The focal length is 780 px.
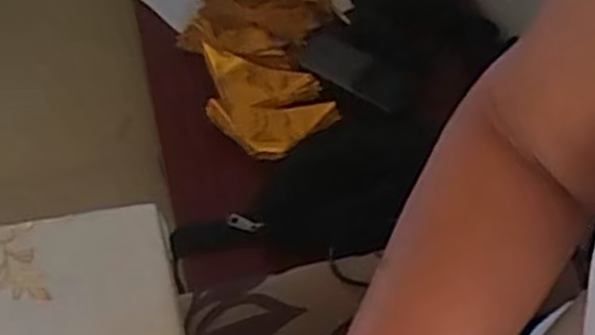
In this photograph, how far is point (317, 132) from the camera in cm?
80.4

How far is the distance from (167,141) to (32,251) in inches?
16.79

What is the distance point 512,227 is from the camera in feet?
1.195

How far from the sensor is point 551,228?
0.371 meters

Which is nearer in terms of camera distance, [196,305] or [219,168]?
[196,305]

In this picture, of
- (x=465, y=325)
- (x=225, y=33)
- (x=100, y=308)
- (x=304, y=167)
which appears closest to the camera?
(x=465, y=325)

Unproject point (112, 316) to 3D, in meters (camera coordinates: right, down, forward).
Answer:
(-0.107, 0.086, 0.442)

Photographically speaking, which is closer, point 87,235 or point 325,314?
point 87,235

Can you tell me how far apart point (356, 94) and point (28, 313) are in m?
0.473

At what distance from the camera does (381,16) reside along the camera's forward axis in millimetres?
901

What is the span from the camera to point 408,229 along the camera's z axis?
0.402m

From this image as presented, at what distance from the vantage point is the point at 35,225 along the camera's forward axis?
47.1cm

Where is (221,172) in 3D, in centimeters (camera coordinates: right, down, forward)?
(-8.8, 0.6, 89.1)

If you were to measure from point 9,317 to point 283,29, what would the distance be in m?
0.564

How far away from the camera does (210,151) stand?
90.1 centimetres

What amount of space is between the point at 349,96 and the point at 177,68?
0.211 m

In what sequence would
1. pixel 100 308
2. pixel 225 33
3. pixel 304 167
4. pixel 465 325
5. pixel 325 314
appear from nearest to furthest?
pixel 465 325 → pixel 100 308 → pixel 325 314 → pixel 304 167 → pixel 225 33

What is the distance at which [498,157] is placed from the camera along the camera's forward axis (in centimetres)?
37.7

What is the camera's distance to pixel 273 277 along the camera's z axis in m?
0.643

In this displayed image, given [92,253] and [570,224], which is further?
[92,253]

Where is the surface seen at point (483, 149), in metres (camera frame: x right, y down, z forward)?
(0.091, -0.009, 0.389)

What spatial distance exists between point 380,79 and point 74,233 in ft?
1.476

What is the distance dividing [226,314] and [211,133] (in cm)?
32.9
